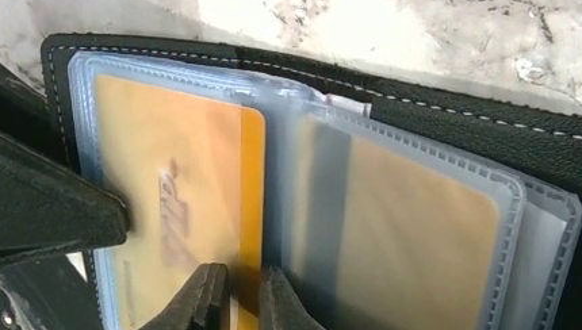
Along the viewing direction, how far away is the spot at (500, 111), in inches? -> Maybe 4.1 in.
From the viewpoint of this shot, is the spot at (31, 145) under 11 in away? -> yes
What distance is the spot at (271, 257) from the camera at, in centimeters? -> Maybe 14.2 cm.
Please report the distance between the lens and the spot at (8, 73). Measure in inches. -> Somewhere near 6.6 in.
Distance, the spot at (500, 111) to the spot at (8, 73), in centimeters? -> Estimated: 13.4 cm.
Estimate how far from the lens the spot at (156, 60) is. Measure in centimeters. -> It's roughly 14.4 cm from the lens.
